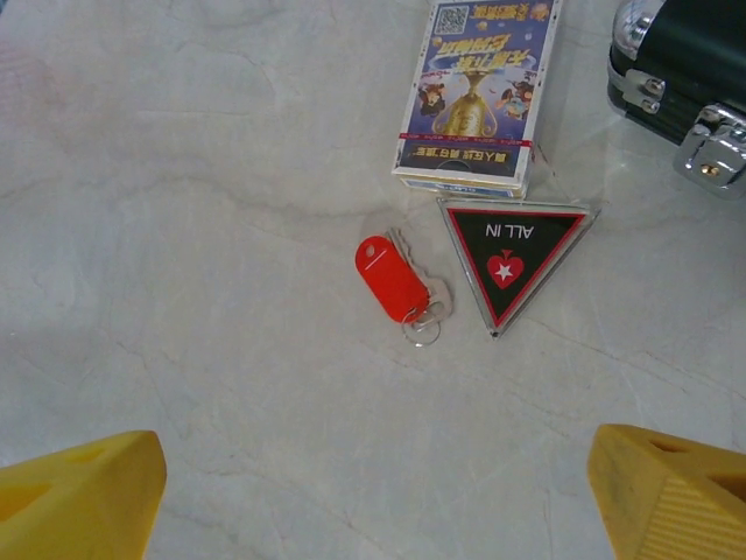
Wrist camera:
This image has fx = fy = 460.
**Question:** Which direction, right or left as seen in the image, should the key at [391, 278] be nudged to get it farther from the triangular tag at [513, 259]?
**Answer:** left

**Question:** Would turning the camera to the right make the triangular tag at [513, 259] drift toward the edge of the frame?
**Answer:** no

